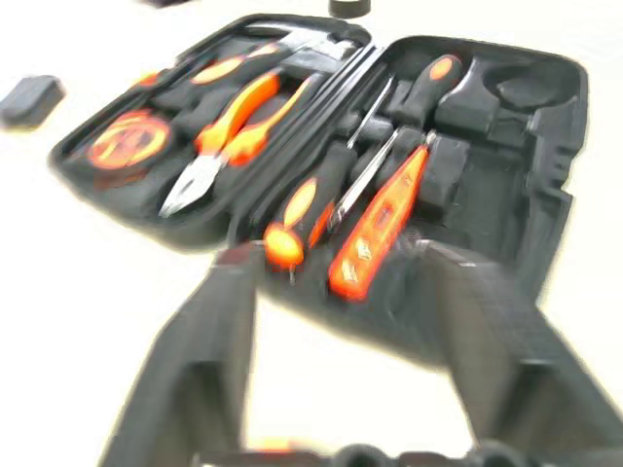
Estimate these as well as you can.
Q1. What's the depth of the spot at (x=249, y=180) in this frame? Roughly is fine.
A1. 209 mm

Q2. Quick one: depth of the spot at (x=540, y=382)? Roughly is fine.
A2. 84 mm

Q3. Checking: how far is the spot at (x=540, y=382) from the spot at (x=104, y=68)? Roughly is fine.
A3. 438 mm

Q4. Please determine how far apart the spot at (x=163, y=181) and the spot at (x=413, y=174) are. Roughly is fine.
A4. 140 mm

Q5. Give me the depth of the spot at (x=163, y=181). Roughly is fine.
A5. 219 mm

